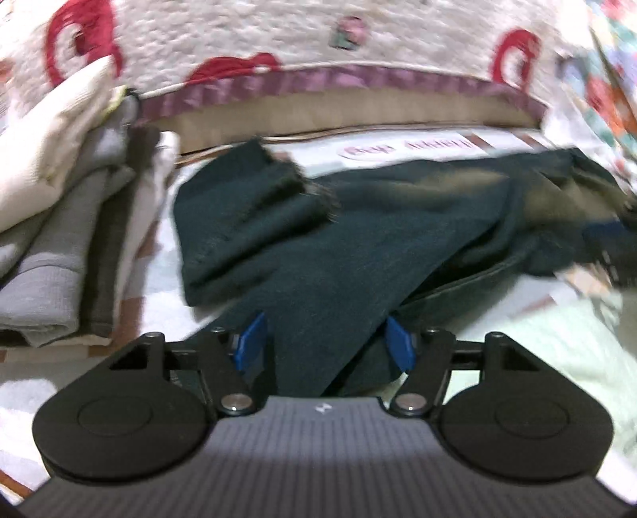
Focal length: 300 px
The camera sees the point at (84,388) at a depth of 5 centimetres.
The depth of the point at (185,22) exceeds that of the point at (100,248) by 15 centimetres.
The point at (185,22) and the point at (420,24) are 41 centimetres apart.
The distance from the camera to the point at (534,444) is 4 centimetres.
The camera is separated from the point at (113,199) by 25 centimetres.
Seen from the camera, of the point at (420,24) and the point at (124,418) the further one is the point at (420,24).
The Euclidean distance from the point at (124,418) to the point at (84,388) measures 2 centimetres.
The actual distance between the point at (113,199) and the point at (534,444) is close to 35 centimetres.
